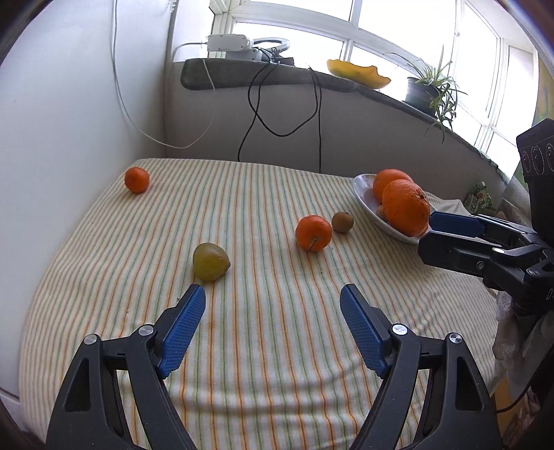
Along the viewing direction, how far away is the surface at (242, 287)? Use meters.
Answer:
Approx. 0.175 meters
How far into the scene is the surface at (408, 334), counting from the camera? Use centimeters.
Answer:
Approx. 6.4 centimeters
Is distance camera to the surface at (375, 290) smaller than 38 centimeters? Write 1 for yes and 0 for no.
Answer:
1
